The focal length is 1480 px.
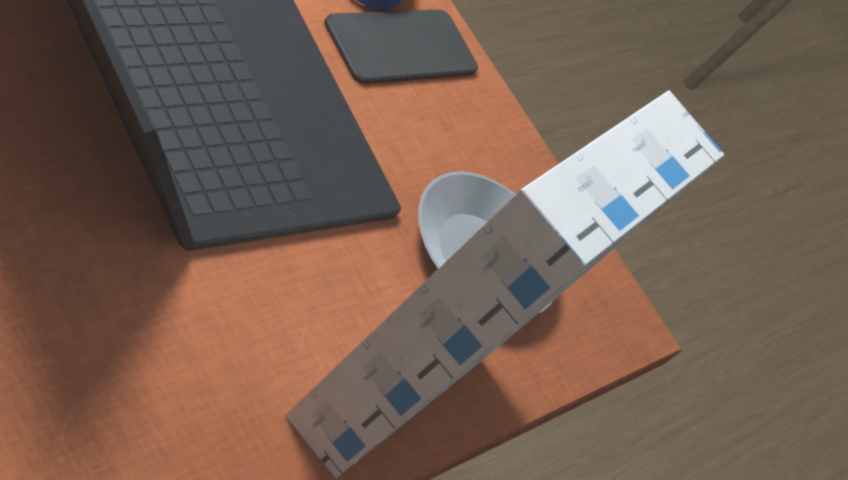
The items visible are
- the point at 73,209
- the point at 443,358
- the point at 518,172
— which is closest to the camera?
the point at 443,358

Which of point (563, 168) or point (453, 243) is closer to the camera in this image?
point (563, 168)

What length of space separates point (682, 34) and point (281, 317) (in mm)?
2319

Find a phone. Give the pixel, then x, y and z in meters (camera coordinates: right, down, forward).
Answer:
(400, 45), at (-0.021, -0.172, 1.315)

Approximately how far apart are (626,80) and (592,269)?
69.87 inches

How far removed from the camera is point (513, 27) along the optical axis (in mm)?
2908

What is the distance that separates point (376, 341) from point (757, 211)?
2.194 m

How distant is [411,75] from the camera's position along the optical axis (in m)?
1.302

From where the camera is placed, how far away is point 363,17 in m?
1.308

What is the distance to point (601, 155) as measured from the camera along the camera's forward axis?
902mm

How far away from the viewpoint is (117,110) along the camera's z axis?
43.31 inches

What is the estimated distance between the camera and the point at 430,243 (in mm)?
1186

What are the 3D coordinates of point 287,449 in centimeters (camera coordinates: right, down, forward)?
(-9.4, 14.4, 102.0)

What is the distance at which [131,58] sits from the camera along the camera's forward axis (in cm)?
112.1

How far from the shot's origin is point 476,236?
87.5cm

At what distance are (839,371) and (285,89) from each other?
1.955m

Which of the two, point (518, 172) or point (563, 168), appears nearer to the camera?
point (563, 168)

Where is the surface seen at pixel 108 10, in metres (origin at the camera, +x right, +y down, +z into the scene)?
(-0.241, -0.176, 1.135)
